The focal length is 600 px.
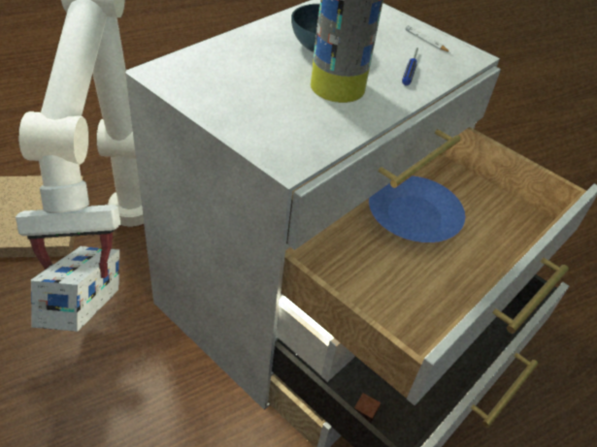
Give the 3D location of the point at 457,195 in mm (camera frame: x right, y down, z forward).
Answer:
(261, -46, 988)

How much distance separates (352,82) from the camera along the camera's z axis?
30.66 inches

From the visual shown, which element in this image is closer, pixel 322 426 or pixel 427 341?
pixel 427 341

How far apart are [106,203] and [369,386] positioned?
2.387ft

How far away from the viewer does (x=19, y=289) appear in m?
1.15

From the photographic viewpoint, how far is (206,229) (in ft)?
2.79

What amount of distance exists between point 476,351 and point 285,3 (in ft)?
5.00

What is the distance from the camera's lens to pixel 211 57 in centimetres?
84.8

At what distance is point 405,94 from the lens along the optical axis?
82.6 centimetres

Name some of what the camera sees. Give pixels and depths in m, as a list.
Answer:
- pencil [426,39]: 0.935 m
- plate [418,210]: 0.946 m
- cube [367,407]: 0.888 m
- box [73,290]: 0.865 m

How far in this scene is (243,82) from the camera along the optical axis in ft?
2.65

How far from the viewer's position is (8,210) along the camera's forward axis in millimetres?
1246

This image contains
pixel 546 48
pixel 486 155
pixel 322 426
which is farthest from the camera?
pixel 546 48

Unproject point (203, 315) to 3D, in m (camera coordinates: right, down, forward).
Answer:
(-0.160, 0.155, 1.009)

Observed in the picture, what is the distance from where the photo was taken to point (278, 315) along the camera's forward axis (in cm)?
84.8

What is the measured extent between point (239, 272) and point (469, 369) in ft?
1.40

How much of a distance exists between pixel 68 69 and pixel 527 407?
94.9cm

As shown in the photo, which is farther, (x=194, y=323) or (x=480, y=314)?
(x=194, y=323)
